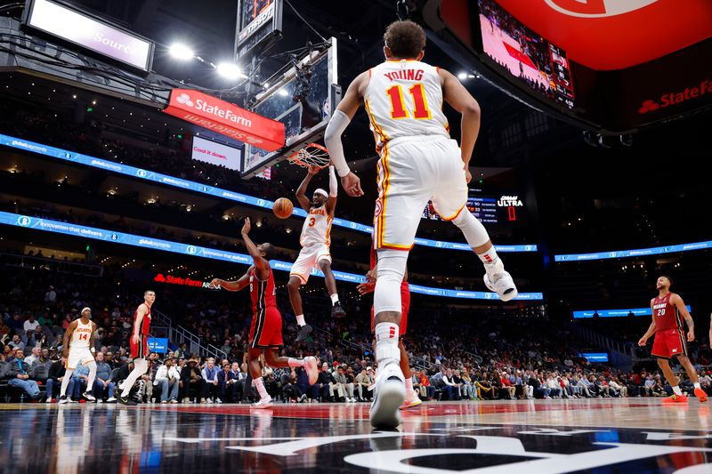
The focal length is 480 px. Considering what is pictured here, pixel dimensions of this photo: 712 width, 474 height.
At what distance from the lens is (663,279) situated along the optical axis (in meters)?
5.91

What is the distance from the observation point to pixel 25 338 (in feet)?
39.6

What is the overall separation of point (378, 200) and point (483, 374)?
15.3m

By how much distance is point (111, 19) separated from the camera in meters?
14.6

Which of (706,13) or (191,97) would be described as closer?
(706,13)

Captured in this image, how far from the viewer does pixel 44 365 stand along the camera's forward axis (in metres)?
9.55

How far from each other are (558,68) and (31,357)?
10.9 meters

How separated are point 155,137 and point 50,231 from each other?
8665mm

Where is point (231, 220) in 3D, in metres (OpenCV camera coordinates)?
(-6.16, -0.79, 23.58)

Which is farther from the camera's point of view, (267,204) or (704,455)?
(267,204)

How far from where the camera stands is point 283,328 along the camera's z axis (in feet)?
62.0

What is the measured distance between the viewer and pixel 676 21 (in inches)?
186

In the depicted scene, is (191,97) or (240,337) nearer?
(191,97)

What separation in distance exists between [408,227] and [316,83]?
695 centimetres

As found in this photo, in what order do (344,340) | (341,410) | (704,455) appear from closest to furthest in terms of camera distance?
(704,455)
(341,410)
(344,340)

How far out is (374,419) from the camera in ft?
5.85

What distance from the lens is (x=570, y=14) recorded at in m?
4.71

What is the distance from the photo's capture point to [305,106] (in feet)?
27.6

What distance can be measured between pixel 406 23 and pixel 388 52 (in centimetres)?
17

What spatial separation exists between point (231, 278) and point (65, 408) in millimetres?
20977

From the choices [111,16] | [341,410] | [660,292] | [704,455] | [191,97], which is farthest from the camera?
[111,16]

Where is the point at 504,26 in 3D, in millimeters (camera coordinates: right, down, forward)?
(1389, -1978, 4457)

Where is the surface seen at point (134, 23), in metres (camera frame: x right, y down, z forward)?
(-7.29, -7.04, 15.67)
